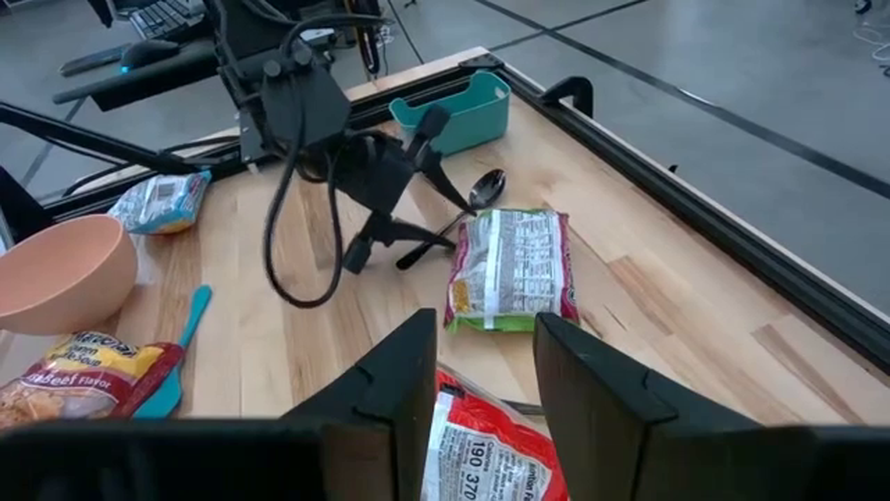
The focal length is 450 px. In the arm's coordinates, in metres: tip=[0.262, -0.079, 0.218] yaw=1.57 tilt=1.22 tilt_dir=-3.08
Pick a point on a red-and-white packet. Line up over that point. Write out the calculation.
Red-and-white packet: at (486, 446)
Going straight down, the gripper lands: below the picture
Error right in the picture ≈ -0.012 m
Error up in the picture ≈ 0.026 m
Picture right, in the arm's axes = (cos(yaw), sin(yaw)) = (cos(1.57), sin(1.57)) = (0.001, 1.000)
Picture up, in the arm's axes = (-sin(yaw), cos(yaw)) = (-1.000, 0.001)
Move = error right × picture right + error up × picture up = -0.012 × (0.001, 1.000) + 0.026 × (-1.000, 0.001) = (-0.026, -0.012) m
Target = tip + move = (0.262, -0.079) + (-0.026, -0.012) = (0.236, -0.091) m
Distance to move = √((-0.026)² + (-0.012)²) = 0.029 m
Lined up before moving (within 0.02 m)? 0.029 ≥ 0.02, so no
